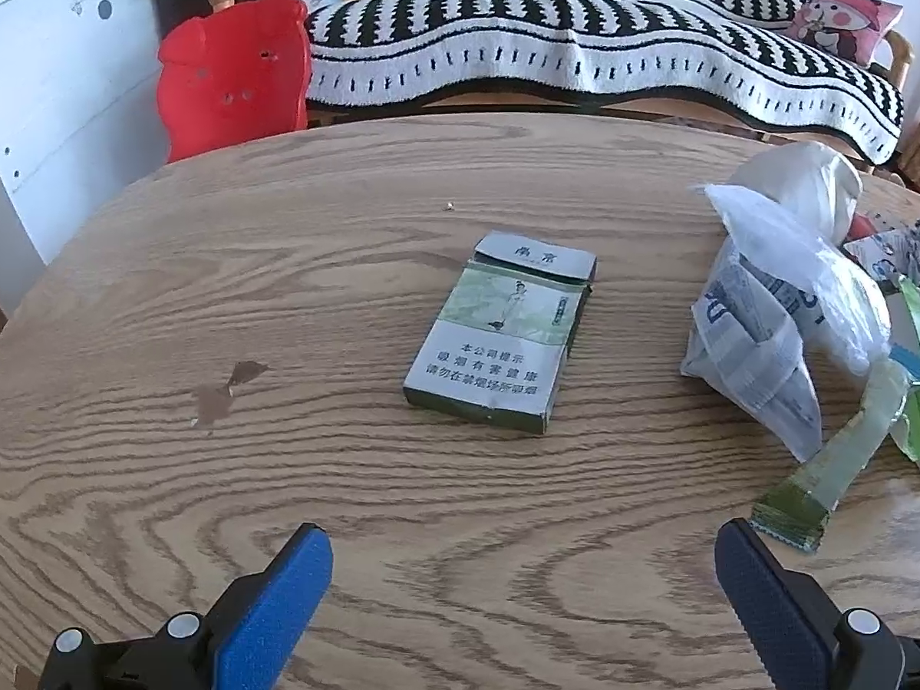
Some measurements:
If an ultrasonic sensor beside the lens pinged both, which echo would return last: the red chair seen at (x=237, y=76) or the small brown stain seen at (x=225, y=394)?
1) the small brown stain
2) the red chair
2
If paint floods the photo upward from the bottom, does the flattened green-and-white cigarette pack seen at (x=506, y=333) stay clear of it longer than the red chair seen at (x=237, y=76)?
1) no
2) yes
1
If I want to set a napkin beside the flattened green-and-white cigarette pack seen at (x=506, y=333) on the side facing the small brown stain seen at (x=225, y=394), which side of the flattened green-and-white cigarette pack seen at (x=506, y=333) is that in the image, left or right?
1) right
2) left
2
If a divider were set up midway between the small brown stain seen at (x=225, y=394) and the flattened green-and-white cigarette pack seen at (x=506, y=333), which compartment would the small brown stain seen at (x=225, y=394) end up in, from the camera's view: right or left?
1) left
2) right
1
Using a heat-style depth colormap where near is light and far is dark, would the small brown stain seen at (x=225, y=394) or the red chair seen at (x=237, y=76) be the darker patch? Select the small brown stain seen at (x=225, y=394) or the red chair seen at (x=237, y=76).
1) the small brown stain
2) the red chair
2
